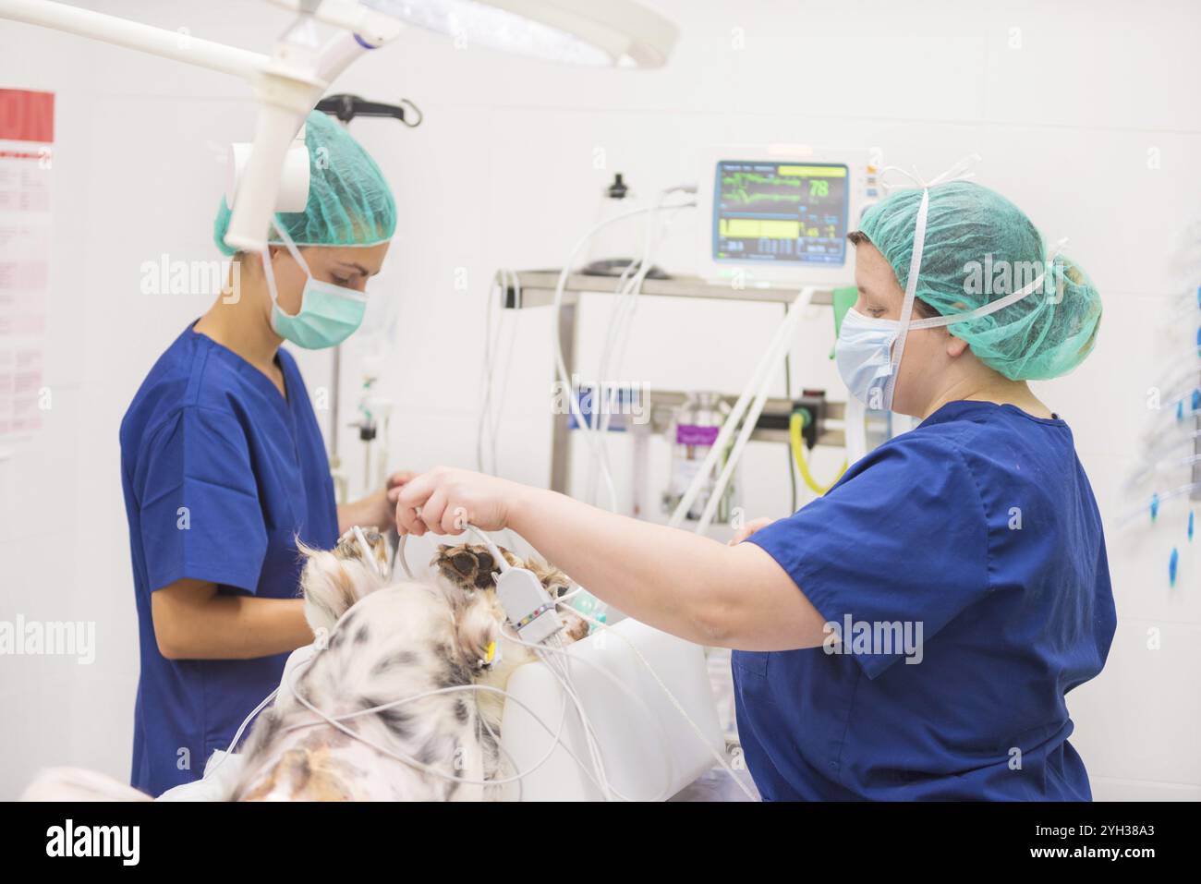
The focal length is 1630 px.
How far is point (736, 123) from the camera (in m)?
2.84
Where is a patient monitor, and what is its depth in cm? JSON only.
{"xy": [782, 214], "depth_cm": 243.3}
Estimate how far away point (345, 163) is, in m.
2.08
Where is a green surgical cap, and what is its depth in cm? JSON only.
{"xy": [989, 272], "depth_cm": 171.0}
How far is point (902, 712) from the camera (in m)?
1.62
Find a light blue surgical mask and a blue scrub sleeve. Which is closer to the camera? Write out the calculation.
Light blue surgical mask: at (889, 336), depth ≈ 176.5 cm
Blue scrub sleeve: at (891, 542), depth ≈ 156.5 cm
Depths: 156.5 < 176.5
Closer: blue scrub sleeve
